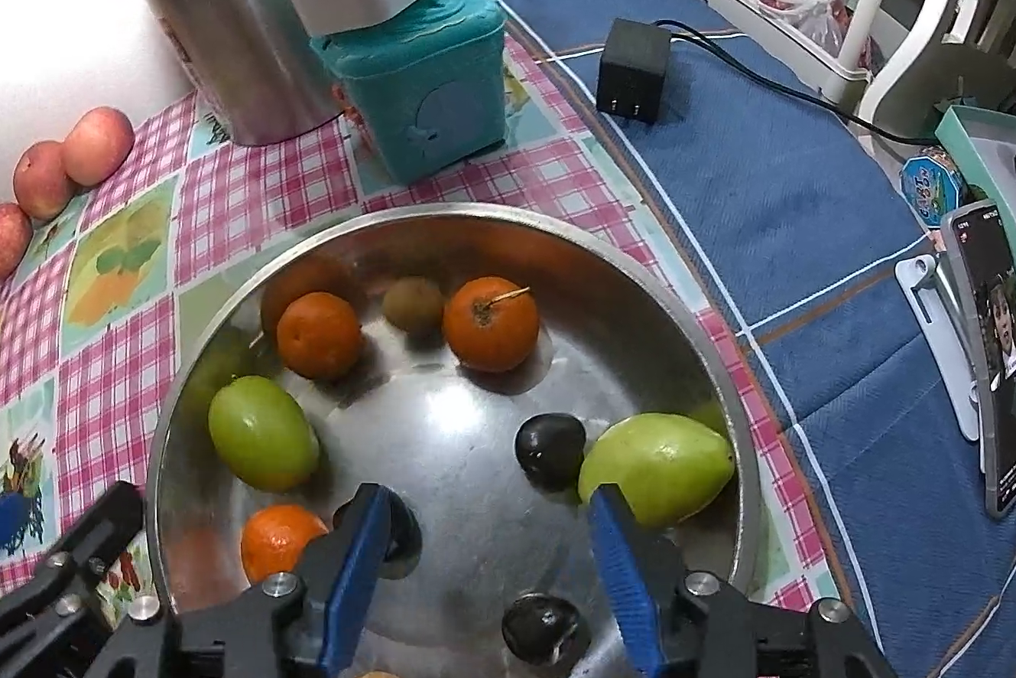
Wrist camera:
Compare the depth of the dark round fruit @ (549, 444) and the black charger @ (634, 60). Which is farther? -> black charger
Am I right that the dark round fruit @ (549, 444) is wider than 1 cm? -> Yes
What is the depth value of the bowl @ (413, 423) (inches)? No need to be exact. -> 7
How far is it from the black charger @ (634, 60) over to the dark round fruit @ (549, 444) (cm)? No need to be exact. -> 21
